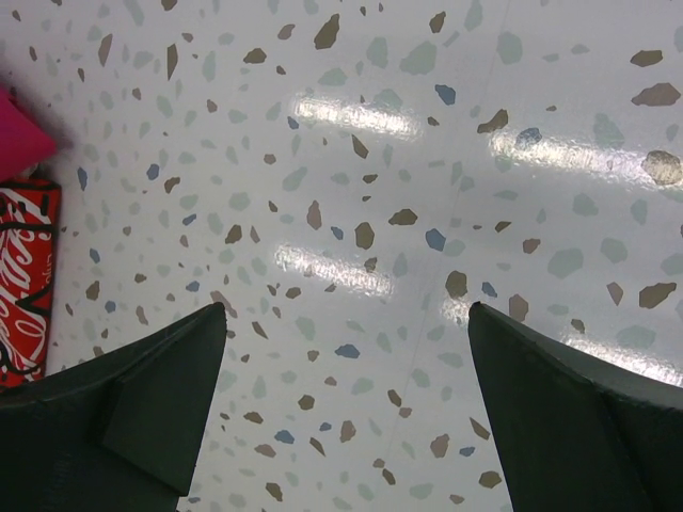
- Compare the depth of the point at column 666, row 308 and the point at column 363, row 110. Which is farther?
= point at column 363, row 110
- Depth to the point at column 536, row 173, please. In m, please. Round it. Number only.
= 0.25
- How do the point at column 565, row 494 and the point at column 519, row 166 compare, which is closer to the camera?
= point at column 565, row 494
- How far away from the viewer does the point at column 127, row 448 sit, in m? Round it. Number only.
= 0.08
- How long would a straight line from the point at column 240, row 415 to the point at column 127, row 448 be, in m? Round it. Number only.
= 0.30
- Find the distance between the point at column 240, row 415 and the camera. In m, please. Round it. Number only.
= 0.37
